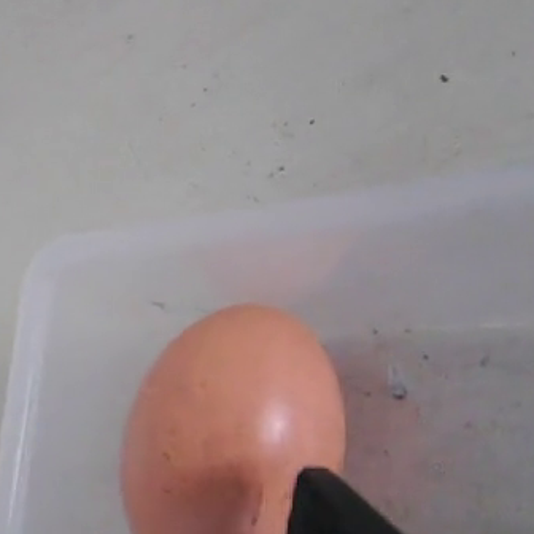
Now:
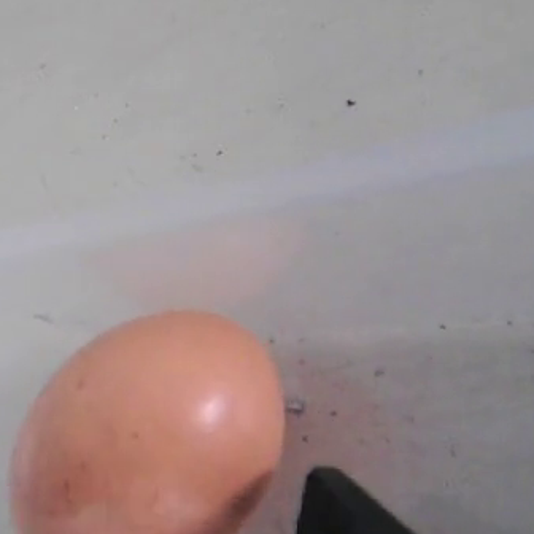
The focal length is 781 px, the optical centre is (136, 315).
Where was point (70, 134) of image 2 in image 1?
[155, 104]
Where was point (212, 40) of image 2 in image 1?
[301, 19]
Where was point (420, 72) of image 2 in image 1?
[510, 53]
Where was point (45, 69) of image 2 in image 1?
[129, 42]
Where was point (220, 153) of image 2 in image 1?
[308, 124]
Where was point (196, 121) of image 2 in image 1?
[284, 94]
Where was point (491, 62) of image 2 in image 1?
out of view
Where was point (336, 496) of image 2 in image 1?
on the gripper
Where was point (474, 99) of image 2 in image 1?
out of view
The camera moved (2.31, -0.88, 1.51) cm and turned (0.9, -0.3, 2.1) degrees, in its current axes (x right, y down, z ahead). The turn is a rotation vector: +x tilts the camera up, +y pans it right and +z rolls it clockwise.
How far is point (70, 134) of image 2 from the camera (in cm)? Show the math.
Match in image 1: (155, 104)
Lens distortion: small
Without the rotation = (155, 104) rotated by (-0.9, 0.3, -2.1) degrees = (152, 116)
Disparity in x = 152 - 70 = 82 px
Pixels from centre = 152 - 136 = 16 px
Depth = (focal length · move right - pixels from centre · move ahead) / disparity = (781 · 2.31 - 16 · 1.51) / 82 = (1804.11 - 24.16) / 82 = 1779.95 / 82 = 21.7 cm
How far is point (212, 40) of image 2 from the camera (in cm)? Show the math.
Match in image 1: (301, 19)
Lens distortion: small
Without the rotation = (301, 19) rotated by (-0.9, 0.3, -2.1) degrees = (294, 27)
Disparity in x = 294 - 212 = 82 px
Pixels from centre = 294 - 136 = 158 px
Depth = (focal length · move right - pixels from centre · move ahead) / disparity = (781 · 2.31 - 158 · 1.51) / 82 = (1804.11 - 238.58) / 82 = 1565.53 / 82 = 19.1 cm
